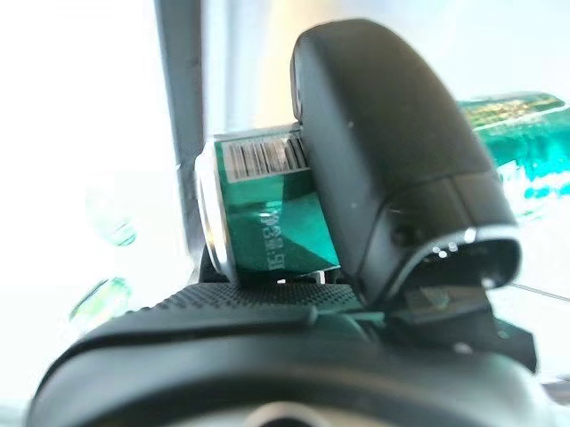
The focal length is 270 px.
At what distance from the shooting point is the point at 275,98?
32.1 centimetres

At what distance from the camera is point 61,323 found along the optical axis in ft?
1.606

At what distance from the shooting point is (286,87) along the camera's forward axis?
0.310 m

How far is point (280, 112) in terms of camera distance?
33.3cm

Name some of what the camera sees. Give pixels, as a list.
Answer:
- can [267,226]

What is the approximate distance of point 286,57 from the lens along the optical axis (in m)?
0.287
